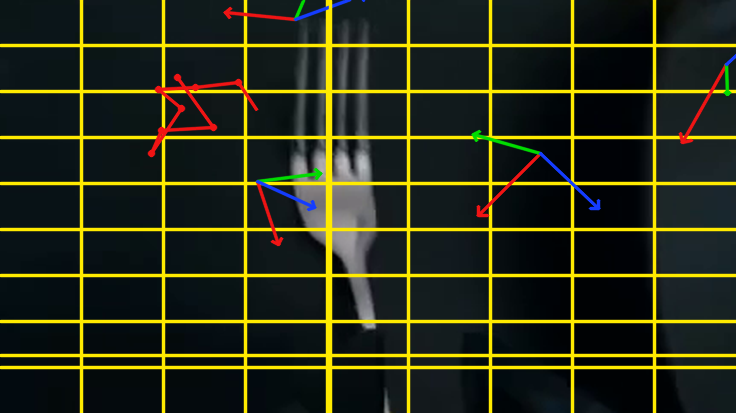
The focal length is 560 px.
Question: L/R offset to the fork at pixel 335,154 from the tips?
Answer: About 0.9 inches to the left, I think.

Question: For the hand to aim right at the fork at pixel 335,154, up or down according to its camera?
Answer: Shift up, then it points at the fork at pixel 335,154.

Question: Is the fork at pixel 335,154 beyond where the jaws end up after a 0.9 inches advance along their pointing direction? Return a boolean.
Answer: true

